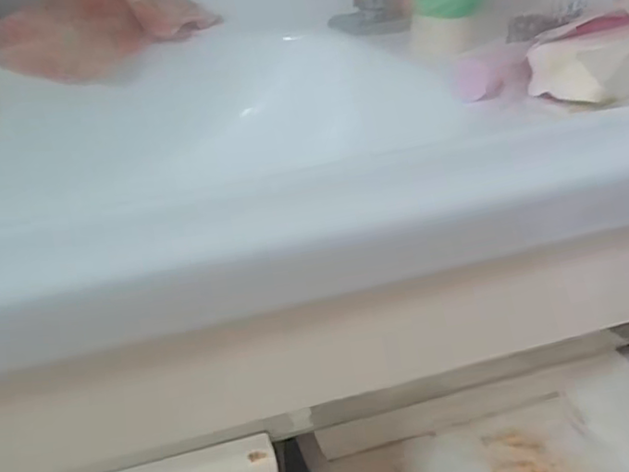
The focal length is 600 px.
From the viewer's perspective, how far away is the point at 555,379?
0.494 m

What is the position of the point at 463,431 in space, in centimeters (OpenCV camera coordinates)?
(10.8, 14.4, 45.9)

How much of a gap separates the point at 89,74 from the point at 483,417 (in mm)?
406

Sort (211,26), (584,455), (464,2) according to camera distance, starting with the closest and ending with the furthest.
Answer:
(464,2) → (584,455) → (211,26)

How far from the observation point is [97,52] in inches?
18.57

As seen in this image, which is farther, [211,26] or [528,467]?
[211,26]

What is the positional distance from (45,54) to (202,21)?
13.1 centimetres

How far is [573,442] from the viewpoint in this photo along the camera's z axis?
45.8 centimetres

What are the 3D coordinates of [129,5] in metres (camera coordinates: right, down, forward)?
(-0.151, -0.190, 0.479)

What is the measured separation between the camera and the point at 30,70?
0.455 m

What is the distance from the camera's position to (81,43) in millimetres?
469

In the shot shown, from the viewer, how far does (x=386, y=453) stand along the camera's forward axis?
17.27 inches

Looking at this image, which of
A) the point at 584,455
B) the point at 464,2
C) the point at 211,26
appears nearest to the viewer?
the point at 464,2

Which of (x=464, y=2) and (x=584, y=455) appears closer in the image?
(x=464, y=2)

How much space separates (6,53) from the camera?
45.6 cm

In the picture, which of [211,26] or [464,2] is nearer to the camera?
[464,2]

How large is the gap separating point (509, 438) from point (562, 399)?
0.061m

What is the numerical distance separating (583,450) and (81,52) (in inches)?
19.04

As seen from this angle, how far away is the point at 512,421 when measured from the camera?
0.467 metres

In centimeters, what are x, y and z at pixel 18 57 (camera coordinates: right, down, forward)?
(-23.4, -14.1, 45.6)

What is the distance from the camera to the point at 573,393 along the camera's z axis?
486 millimetres

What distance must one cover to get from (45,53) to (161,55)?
0.298ft

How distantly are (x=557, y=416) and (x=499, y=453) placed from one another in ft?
0.200
